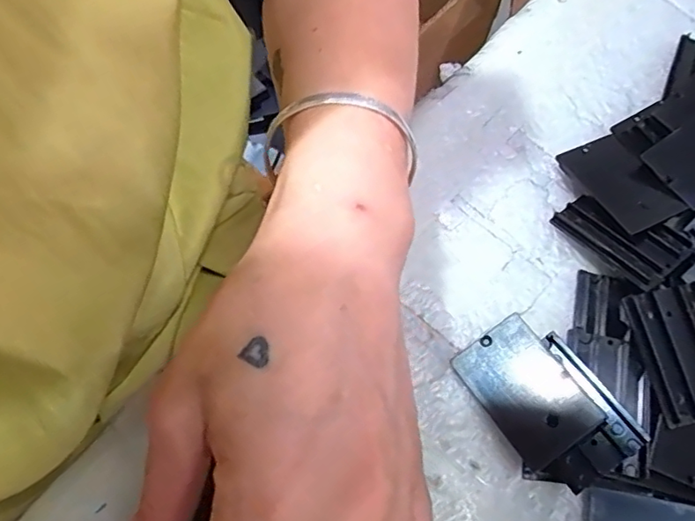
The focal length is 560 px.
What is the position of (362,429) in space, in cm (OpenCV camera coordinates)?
(0.4, 4.5, 14.6)

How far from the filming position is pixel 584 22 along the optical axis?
0.311m

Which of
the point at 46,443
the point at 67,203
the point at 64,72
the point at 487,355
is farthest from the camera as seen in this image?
the point at 487,355

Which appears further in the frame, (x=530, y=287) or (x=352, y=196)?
(x=530, y=287)

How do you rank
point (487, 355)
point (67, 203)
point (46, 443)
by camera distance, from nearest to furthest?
point (67, 203), point (46, 443), point (487, 355)

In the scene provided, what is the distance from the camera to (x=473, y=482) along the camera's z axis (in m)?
0.221

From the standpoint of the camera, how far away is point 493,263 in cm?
25.6

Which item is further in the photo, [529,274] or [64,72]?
[529,274]

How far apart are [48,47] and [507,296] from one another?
7.76 inches

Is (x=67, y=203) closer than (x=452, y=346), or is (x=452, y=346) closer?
(x=67, y=203)

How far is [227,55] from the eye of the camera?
0.273 metres

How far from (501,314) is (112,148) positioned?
0.556ft

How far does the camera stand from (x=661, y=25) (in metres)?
0.313

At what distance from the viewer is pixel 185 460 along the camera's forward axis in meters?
0.161

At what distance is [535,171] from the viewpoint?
0.277m

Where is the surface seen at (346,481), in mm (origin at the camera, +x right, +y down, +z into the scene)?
(0, 56, 141)

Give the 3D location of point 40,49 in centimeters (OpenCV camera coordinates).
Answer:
(-6.8, -4.7, 12.8)

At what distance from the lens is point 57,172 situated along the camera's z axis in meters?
0.148

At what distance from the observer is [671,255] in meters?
0.242

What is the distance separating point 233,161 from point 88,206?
126 millimetres

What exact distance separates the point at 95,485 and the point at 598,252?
0.764ft

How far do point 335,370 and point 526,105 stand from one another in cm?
20.1

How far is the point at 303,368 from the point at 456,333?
0.115 m
